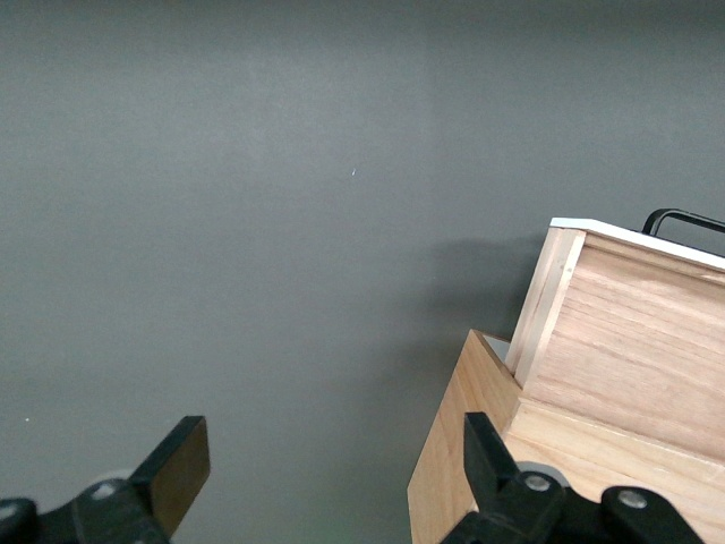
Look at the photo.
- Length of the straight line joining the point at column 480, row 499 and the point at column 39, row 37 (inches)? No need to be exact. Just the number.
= 27
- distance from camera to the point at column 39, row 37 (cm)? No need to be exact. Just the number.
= 52
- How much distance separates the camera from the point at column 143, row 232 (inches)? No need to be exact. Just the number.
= 22
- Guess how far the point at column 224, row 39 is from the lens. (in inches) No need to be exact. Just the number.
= 20
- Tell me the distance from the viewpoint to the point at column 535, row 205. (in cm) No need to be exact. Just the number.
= 55
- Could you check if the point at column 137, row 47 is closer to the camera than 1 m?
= yes
